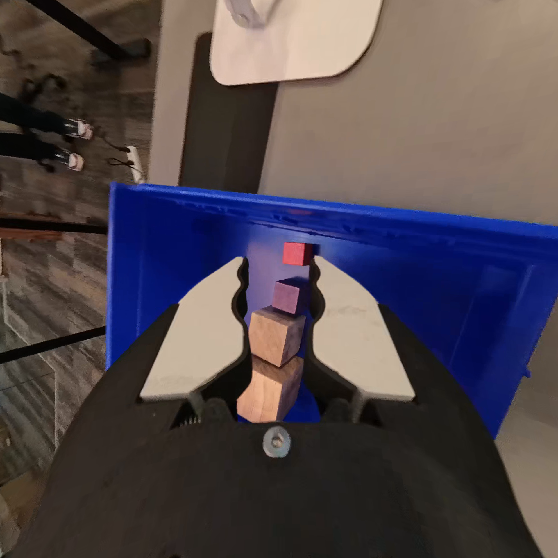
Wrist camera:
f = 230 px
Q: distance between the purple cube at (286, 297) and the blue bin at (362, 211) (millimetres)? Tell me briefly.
119 millimeters or so.

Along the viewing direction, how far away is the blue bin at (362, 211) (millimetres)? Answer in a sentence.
I'd say 105 millimeters.

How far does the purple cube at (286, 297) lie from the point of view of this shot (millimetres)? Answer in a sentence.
The camera is 210 millimeters from the purple cube at (286, 297).

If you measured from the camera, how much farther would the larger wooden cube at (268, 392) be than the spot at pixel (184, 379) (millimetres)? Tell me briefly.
Looks like 135 millimeters.

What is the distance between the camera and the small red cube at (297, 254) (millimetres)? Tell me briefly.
209 millimeters, roughly.

